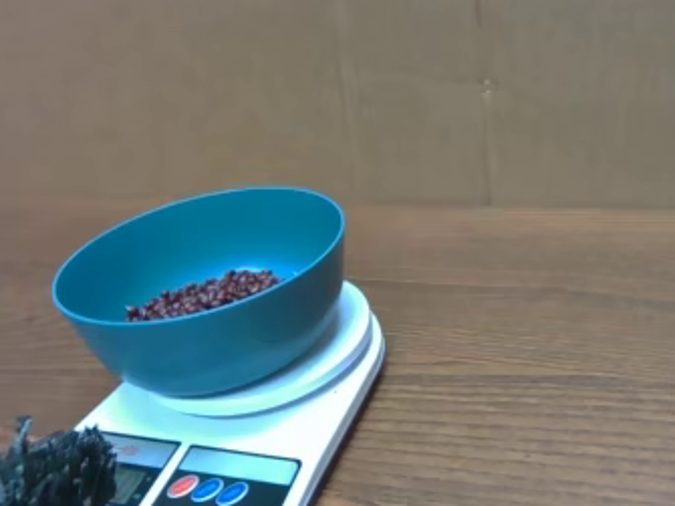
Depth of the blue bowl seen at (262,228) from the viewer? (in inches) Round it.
18 inches.
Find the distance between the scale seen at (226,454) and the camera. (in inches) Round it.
13 inches.
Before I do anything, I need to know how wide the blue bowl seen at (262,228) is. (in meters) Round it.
0.14 meters.
